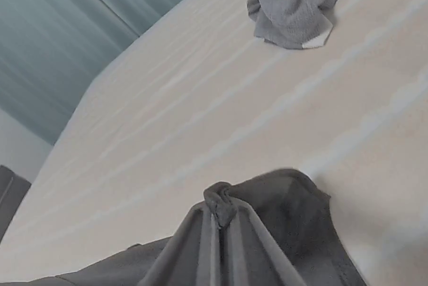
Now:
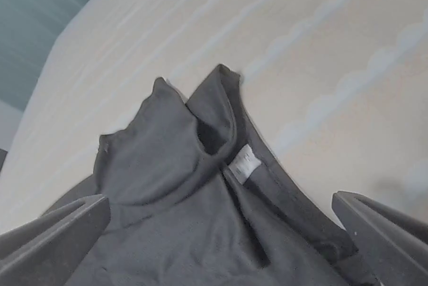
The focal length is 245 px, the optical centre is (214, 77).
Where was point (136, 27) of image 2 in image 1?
[184, 101]
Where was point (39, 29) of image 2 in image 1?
[77, 67]
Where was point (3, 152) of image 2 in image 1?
[25, 183]
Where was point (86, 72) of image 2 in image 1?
[118, 142]
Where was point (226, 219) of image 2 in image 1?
out of view
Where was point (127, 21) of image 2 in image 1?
[172, 86]
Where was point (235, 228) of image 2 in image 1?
out of view
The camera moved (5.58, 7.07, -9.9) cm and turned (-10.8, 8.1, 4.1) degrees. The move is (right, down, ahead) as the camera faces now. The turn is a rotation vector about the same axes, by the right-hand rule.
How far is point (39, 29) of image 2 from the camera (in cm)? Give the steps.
Same point in image 1: (77, 67)
Lens distortion: too large to triangulate
Depth by eye: about 159.7 cm
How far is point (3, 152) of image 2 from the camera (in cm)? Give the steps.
Same point in image 1: (25, 183)
Lens distortion: too large to triangulate
Depth by eye: about 176.3 cm
